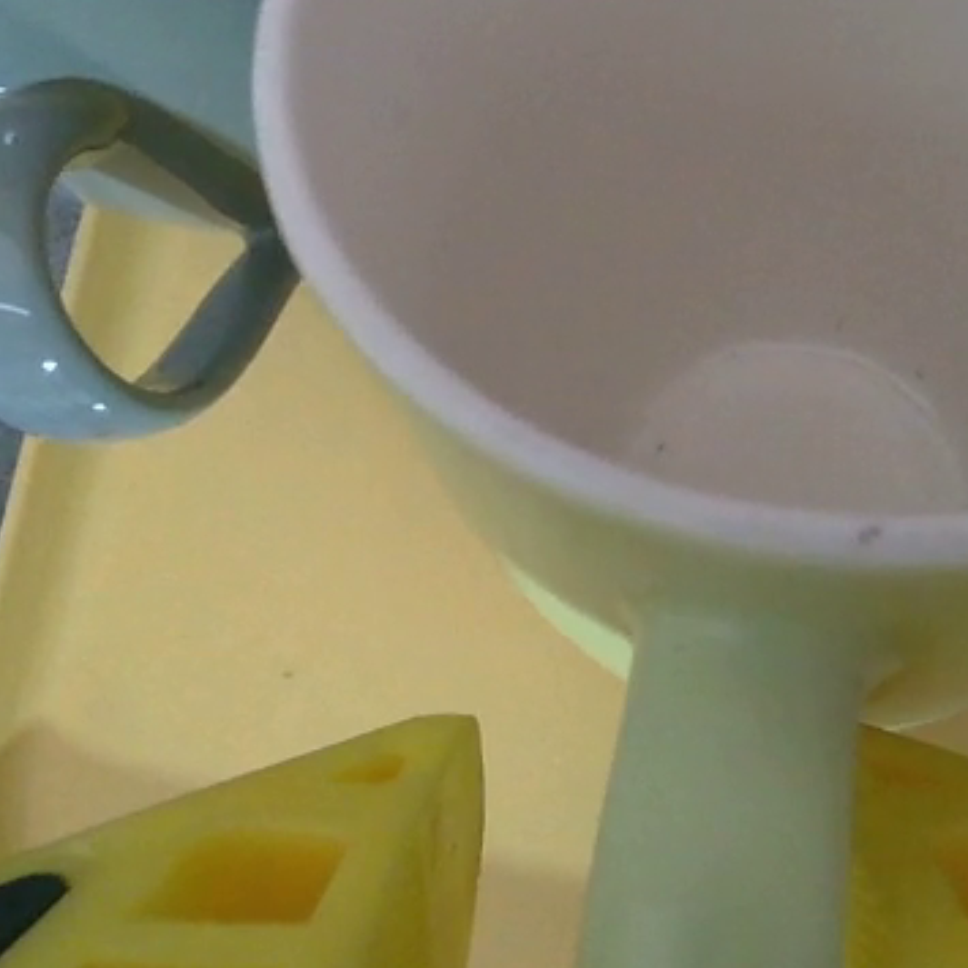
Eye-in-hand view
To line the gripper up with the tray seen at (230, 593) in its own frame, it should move 71 mm to the left and 43 mm down.
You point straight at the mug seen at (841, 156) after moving 23 mm to the right and 41 mm up.
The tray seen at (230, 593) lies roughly 114 mm from the fingertips.
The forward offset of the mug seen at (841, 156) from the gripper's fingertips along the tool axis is 51 mm.
